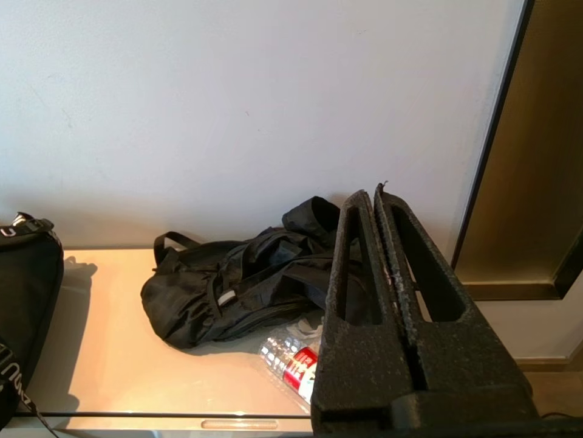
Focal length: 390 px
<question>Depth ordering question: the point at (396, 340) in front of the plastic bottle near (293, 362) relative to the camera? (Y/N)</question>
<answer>Y.</answer>
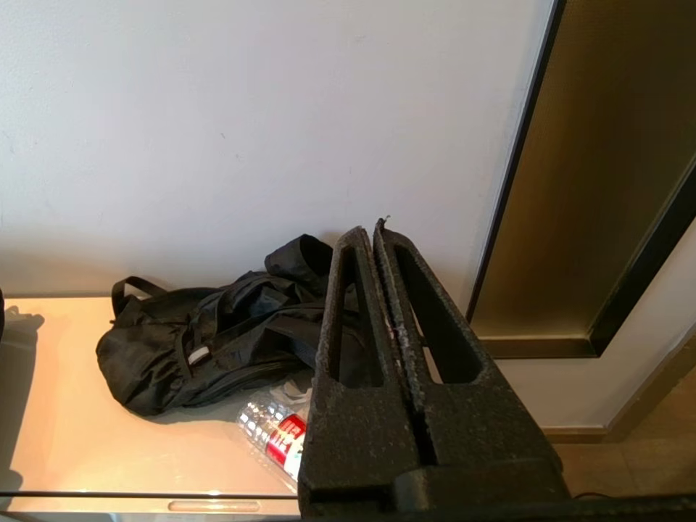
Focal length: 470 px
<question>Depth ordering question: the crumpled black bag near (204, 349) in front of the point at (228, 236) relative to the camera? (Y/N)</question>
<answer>Y.</answer>
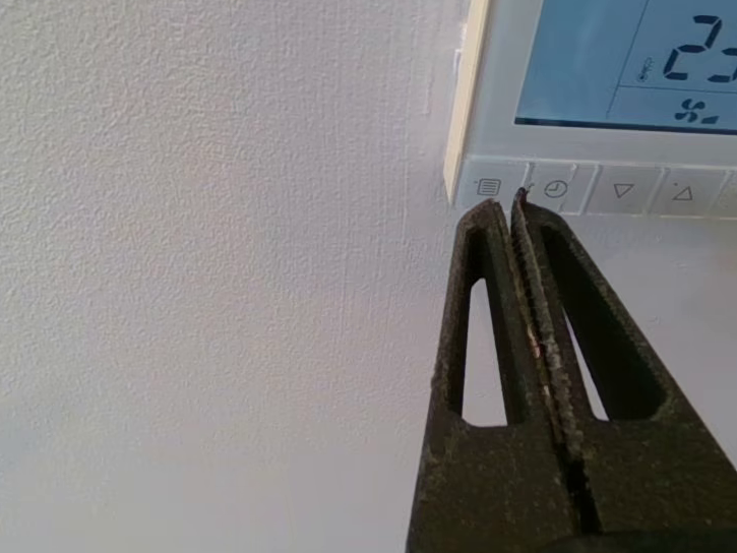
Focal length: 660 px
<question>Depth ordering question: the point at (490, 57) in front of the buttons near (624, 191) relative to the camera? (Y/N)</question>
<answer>Y.</answer>
